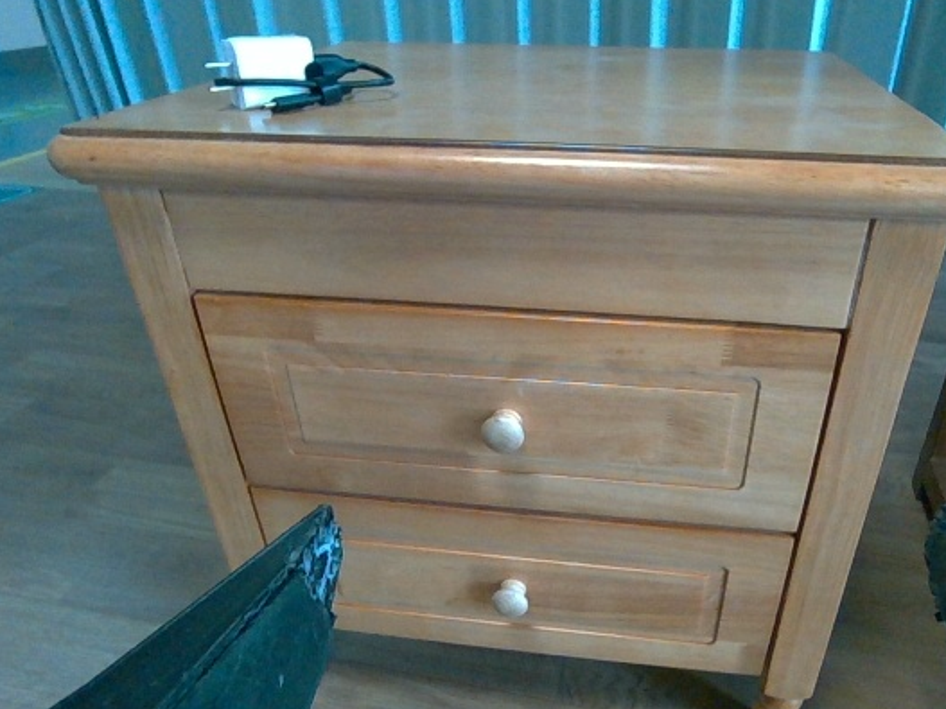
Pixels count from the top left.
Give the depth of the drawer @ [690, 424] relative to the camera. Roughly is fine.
42 cm
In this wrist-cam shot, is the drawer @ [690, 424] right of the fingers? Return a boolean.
true
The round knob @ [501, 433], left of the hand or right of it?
left
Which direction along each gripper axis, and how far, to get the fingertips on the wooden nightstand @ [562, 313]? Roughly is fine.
left: 1 cm, down: 10 cm, forward: 28 cm
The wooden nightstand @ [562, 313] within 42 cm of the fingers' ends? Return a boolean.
true
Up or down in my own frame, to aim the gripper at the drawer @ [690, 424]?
down
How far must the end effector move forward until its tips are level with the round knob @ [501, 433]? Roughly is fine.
27 cm
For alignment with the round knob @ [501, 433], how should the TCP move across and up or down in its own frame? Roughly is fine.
left: 4 cm, down: 18 cm
